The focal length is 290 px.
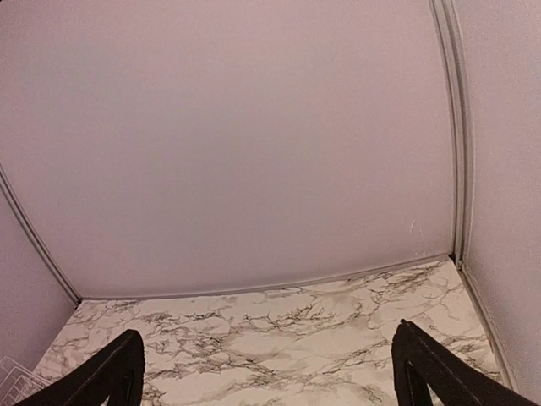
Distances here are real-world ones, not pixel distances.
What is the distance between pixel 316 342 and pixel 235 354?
160 mm

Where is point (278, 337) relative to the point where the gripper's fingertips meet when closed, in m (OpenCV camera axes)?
(0.029, 0.213, 0.433)

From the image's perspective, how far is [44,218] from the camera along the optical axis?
725 millimetres

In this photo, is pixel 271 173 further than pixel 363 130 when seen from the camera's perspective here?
Yes

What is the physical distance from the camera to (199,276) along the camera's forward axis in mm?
703

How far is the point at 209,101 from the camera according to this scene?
49.7 centimetres

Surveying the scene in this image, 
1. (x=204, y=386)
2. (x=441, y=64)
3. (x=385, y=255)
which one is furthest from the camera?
(x=385, y=255)

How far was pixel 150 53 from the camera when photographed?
1.528 ft

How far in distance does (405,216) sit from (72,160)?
0.769m

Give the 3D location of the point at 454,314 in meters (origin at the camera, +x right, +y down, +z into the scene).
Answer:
(0.345, 0.204, 0.421)

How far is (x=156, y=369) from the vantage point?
52.3 cm

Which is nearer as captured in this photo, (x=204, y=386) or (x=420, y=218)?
(x=204, y=386)

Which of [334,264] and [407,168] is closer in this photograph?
[407,168]

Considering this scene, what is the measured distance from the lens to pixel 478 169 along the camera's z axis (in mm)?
418

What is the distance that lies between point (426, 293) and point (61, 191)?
906 mm

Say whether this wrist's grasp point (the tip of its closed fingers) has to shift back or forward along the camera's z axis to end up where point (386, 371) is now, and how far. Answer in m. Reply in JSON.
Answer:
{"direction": "forward", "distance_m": 0.291}

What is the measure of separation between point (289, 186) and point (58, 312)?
913 millimetres

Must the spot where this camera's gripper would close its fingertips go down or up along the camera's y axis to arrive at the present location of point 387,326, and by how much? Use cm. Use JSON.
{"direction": "down", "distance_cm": 17.5}

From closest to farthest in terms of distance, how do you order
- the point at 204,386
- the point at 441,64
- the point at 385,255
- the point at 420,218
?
1. the point at 441,64
2. the point at 204,386
3. the point at 420,218
4. the point at 385,255

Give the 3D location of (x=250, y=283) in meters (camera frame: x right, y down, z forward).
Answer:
(-0.030, 0.199, 0.683)

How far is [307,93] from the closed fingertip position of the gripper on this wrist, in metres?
0.444

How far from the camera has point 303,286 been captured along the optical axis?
2.071 ft

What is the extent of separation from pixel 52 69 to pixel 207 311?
26.77 inches

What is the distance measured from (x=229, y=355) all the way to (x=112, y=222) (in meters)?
0.431

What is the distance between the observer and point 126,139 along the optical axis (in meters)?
0.557

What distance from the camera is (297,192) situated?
0.555 metres

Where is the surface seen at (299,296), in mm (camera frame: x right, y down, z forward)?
(79, 207, 608)
